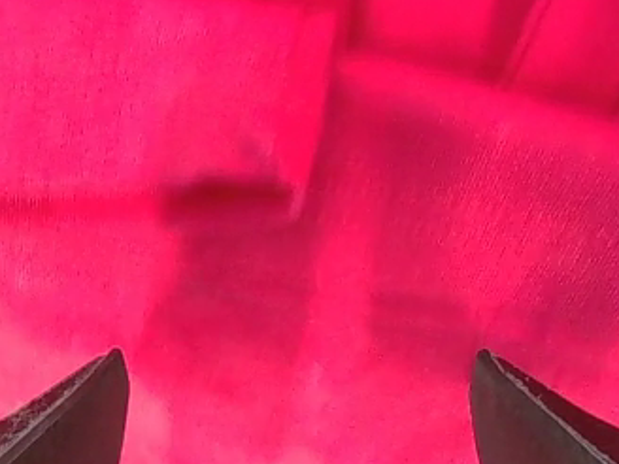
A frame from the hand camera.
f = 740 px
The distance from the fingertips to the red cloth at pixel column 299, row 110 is 0.05 m.
